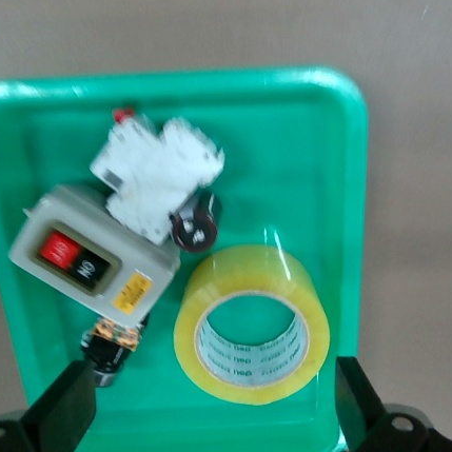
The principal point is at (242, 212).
[request] Relative to the camera, what is the 3D location of the tape? Give three values in centimeters along the axes x right, y down, z forward.
[reply] (0.8, 12.5, 31.6)
